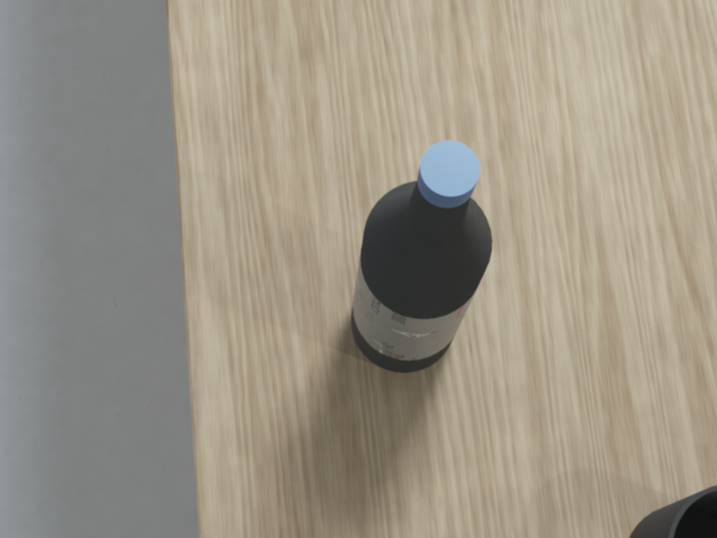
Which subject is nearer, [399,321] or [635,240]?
[399,321]

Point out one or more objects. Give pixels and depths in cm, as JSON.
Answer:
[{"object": "bottle", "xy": [421, 262], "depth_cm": 71.4}]

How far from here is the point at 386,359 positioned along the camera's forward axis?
88.9 cm

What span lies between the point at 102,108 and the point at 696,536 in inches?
50.44

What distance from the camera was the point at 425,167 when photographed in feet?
2.10

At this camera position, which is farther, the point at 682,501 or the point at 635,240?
the point at 635,240

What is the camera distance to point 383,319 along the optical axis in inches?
31.61

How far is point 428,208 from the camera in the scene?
0.66 m

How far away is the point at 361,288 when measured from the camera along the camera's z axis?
806 millimetres

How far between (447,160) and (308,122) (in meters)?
0.34

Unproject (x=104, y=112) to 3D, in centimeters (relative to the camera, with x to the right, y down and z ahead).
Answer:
(-38.2, -23.5, 192.6)

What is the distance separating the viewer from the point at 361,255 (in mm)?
775

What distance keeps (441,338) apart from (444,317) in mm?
65

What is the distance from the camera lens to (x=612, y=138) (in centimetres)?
97.9

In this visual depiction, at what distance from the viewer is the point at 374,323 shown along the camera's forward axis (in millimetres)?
826

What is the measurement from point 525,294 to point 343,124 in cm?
18.8

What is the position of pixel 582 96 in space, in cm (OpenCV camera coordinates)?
(17.3, -13.2, 98.8)

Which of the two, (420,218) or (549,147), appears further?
(549,147)
